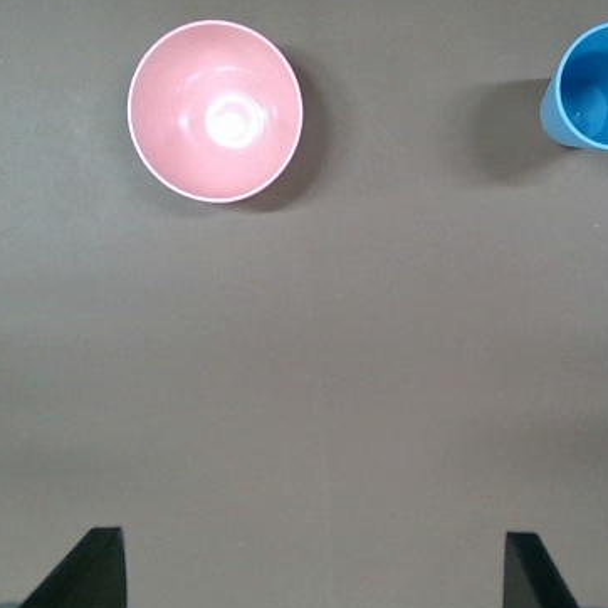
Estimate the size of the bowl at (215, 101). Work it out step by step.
Physical span: about 13.9 cm
Edges: (214, 20), (214, 202)
Span in the image = 202 - 20 = 182 px
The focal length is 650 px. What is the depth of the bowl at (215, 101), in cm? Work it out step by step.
Depth = focal length * physical span / span in the image = 650 * 13.9 / 182 = 49.6 cm
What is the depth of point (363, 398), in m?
0.583
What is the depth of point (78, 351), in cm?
58.7
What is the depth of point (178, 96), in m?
0.531
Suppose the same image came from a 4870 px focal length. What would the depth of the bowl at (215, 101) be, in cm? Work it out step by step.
Depth = focal length * physical span / span in the image = 4870 * 13.9 / 182 = 371.9 cm
